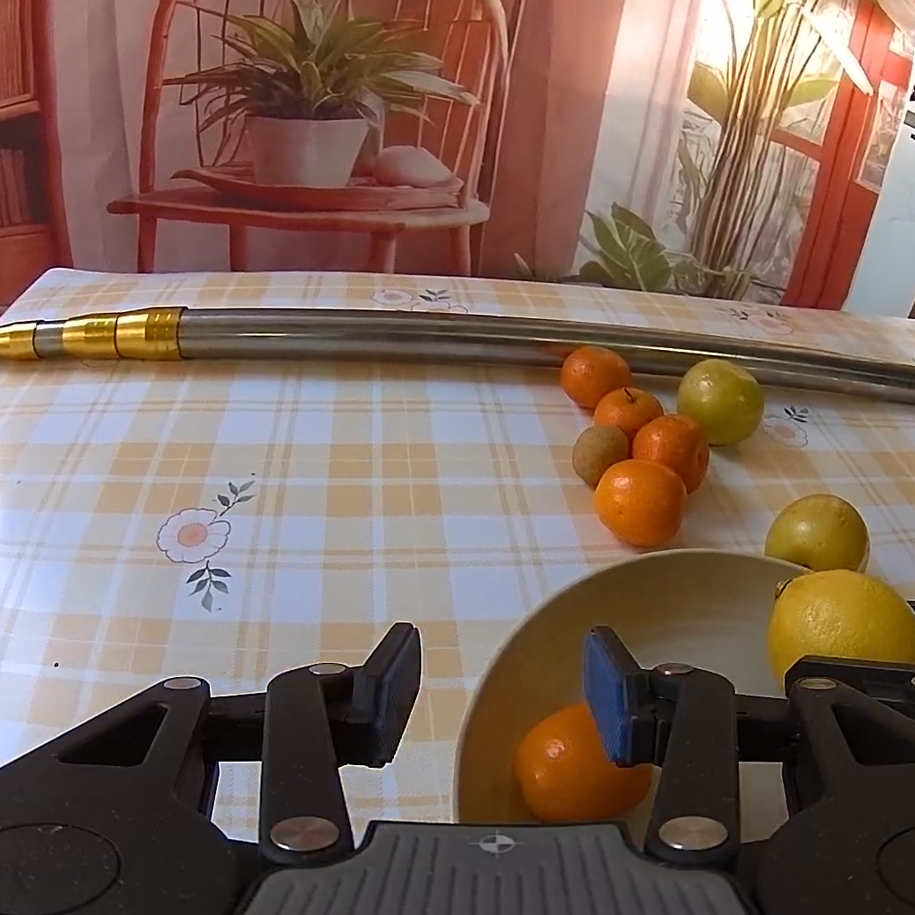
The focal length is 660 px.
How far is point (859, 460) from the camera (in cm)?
35.6
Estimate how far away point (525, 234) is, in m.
0.754
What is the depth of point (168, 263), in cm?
73.2
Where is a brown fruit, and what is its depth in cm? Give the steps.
Location: (600, 446)
Edges: (575, 472), (621, 430)
Span in pixels = √((621 - 575)² + (472 - 430)²) = 62 px
Physical span ≈ 2.8 cm
Depth = focal length × physical span / span in pixels = 660 × 2.8 / 62 = 29.8 cm
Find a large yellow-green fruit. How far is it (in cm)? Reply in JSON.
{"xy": [841, 613], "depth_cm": 18.6}
